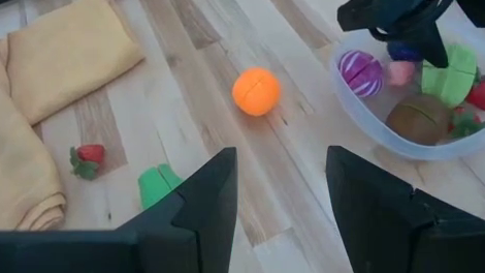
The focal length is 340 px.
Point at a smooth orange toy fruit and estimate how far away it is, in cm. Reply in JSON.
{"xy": [257, 90], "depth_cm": 36.1}
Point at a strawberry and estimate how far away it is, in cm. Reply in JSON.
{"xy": [88, 155], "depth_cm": 36.4}
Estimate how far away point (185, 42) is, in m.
0.474
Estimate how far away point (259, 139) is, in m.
0.380
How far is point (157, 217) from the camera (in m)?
0.062
